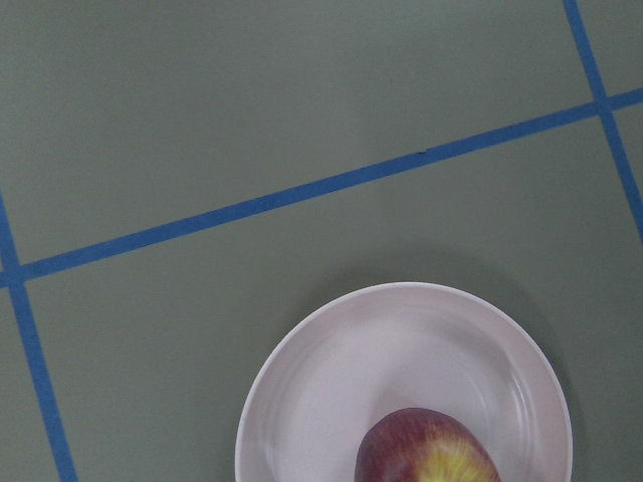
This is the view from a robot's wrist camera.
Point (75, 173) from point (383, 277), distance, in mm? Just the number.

206

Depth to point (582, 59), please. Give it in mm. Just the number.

322

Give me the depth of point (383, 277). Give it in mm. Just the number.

303

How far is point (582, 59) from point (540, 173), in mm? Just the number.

87

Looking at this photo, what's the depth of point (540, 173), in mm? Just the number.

315

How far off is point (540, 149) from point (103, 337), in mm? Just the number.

309

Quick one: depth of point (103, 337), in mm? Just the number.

288

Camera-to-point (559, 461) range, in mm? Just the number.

281

